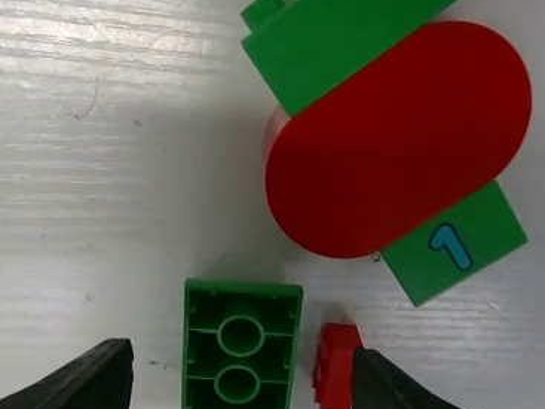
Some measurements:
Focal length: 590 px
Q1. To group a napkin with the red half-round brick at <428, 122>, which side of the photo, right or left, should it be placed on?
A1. Right.

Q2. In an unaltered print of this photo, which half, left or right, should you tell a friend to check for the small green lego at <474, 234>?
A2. Right.

